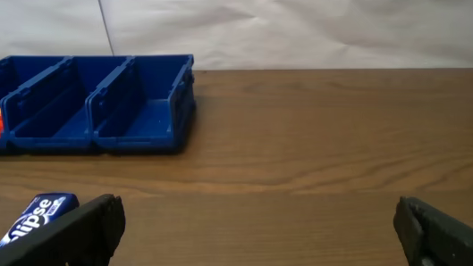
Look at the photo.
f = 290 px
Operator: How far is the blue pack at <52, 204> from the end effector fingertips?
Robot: ~11 inches.
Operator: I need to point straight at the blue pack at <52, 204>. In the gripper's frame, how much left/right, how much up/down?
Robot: 8 inches left, 5 inches down.
